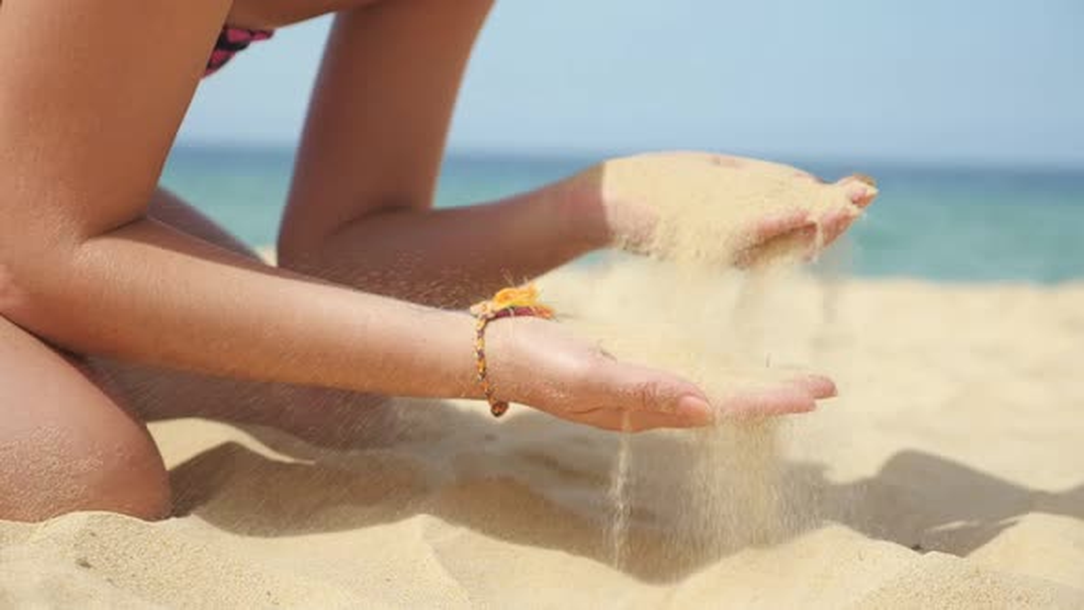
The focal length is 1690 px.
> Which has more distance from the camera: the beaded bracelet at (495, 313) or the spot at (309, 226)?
spot at (309, 226)
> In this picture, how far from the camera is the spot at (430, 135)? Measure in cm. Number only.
100.0
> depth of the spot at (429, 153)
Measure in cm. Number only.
100.1
